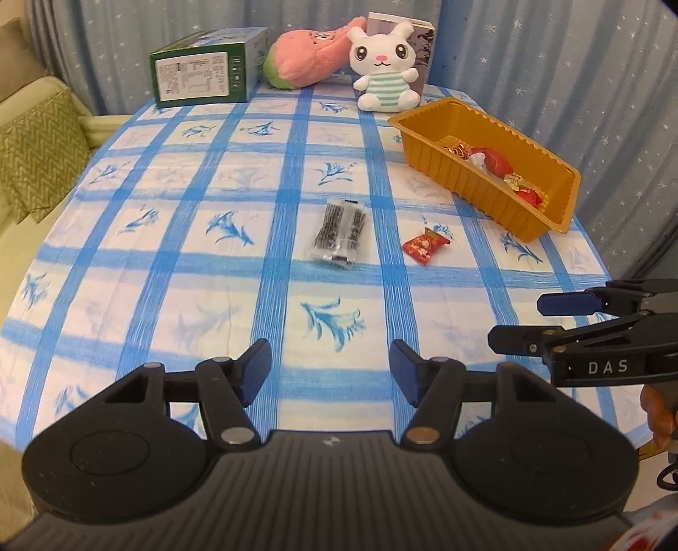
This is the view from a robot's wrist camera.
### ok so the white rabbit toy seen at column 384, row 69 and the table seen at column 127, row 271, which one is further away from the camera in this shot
the white rabbit toy

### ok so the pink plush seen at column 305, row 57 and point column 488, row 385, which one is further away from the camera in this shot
the pink plush seen at column 305, row 57

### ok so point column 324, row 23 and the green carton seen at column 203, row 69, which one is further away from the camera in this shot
point column 324, row 23

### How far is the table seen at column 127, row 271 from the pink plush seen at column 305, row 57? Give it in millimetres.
515 millimetres

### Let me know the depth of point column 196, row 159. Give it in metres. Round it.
0.42 metres

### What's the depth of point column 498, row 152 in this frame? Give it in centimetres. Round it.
44 centimetres

